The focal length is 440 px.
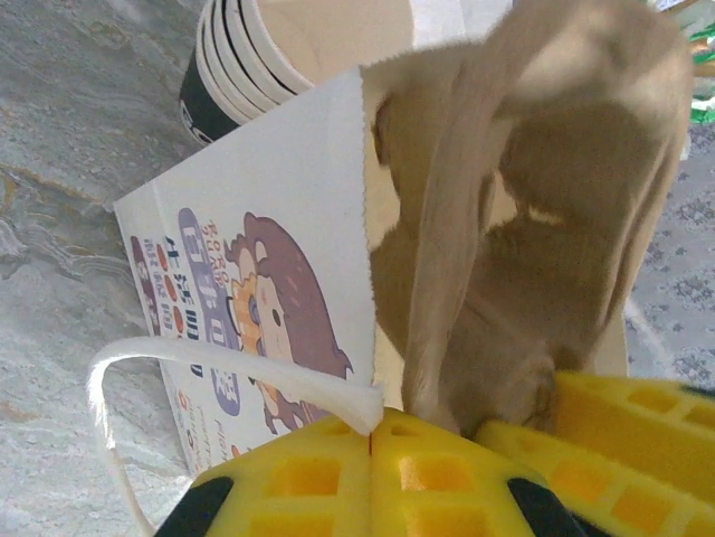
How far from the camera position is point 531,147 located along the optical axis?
137 mm

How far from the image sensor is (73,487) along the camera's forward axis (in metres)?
0.286

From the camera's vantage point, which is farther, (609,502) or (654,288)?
(654,288)

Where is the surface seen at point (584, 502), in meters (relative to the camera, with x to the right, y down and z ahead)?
(0.045, 0.047, 0.088)

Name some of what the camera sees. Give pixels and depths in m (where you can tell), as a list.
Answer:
- takeout coffee (229, 67): 0.212 m
- white paper bag (268, 257)

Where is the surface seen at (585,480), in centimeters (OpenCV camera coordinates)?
(4.7, 4.5, 9.2)

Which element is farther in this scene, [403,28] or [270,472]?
[403,28]

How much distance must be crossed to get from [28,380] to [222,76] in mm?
224

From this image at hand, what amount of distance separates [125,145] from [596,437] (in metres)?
0.323

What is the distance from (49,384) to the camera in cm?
27.9

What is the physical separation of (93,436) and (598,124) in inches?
13.28

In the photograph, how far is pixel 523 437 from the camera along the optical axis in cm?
10.5

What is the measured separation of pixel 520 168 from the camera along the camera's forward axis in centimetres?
14.1

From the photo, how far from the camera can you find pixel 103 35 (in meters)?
0.295

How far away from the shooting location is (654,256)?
689mm

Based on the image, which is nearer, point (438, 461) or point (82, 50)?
point (438, 461)

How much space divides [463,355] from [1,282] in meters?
0.289

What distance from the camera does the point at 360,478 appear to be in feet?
0.207
